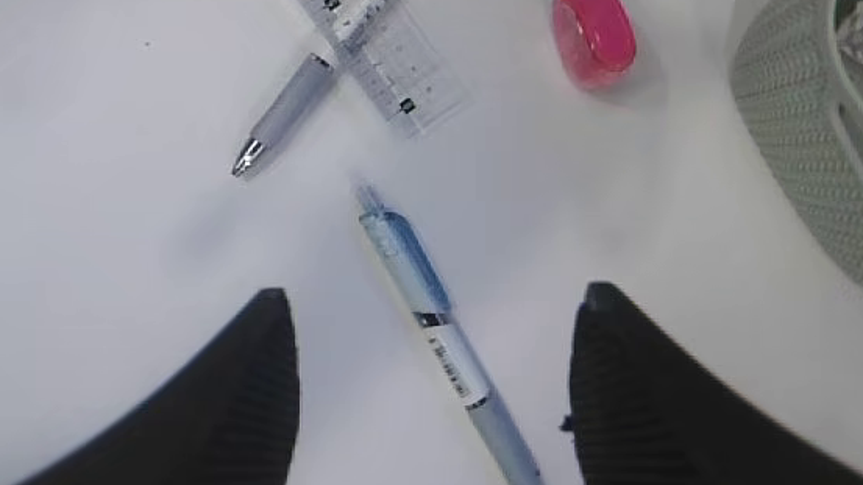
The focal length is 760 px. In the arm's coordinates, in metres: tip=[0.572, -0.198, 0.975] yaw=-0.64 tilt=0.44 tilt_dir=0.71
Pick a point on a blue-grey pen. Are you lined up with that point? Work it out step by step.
Blue-grey pen: at (389, 230)
Where the gripper would land: (376, 211)
Gap right in the image ~ 0.005 m
Gap up in the image ~ -0.006 m
Image right, in the arm's axes = (cos(yaw), sin(yaw)) = (cos(-0.64), sin(-0.64)) = (0.802, -0.597)
Image up, in the arm's axes = (-sin(yaw), cos(yaw)) = (0.597, 0.802)
Move = gap right * image right + gap up * image up = 0.005 * (0.802, -0.597) + (-0.006) * (0.597, 0.802) = (0.000, -0.008) m
New position = tip + move = (0.572, -0.198) + (0.000, -0.008) = (0.572, -0.206) m
Distance to move = sqrt(0.000**2 + (-0.008)**2) = 0.008 m
Lined up (within 0.02 m)? 0.008 < 0.02, so yes
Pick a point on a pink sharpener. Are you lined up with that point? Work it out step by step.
Pink sharpener: at (593, 28)
Where the gripper would land: (376, 211)
Gap right in the image ~ 0.079 m
Gap up in the image ~ 0.069 m
Image right, in the arm's axes = (cos(yaw), sin(yaw)) = (cos(-0.64), sin(-0.64)) = (0.802, -0.597)
Image up, in the arm's axes = (-sin(yaw), cos(yaw)) = (0.597, 0.802)
Move = gap right * image right + gap up * image up = 0.079 * (0.802, -0.597) + 0.069 * (0.597, 0.802) = (0.105, 0.008) m
New position = tip + move = (0.572, -0.198) + (0.105, 0.008) = (0.677, -0.190) m
Distance to move = sqrt(0.105**2 + 0.008**2) = 0.105 m
Lined up (within 0.02 m)? 0.105 >= 0.02, so no
